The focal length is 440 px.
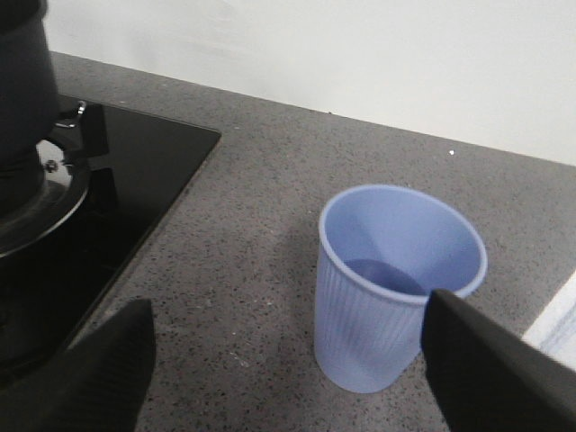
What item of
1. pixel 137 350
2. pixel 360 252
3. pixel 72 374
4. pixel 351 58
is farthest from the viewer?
pixel 351 58

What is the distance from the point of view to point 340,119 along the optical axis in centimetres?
51.4

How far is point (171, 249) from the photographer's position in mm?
335

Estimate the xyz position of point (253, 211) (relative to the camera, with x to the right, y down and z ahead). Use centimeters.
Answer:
(-3.3, 0.4, 38.0)

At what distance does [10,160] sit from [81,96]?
224 millimetres

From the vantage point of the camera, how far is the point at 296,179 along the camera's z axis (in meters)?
0.42

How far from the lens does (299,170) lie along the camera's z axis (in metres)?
0.43

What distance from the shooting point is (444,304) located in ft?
0.34

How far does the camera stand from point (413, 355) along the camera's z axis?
23.8 centimetres

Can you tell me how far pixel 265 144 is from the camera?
0.46 meters

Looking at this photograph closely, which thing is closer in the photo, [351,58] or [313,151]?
[313,151]

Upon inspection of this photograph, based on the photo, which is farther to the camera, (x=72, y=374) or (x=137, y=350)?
(x=137, y=350)

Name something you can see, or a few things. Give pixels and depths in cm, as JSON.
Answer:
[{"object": "ribbed cup", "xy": [396, 283], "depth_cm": 26.7}]

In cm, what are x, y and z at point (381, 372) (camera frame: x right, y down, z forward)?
(4.9, 9.0, 24.1)

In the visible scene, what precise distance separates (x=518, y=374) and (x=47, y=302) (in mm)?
285

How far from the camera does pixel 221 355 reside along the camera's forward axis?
0.895 feet

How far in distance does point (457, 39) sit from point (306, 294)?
12.83 inches

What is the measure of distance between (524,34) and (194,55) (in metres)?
0.36
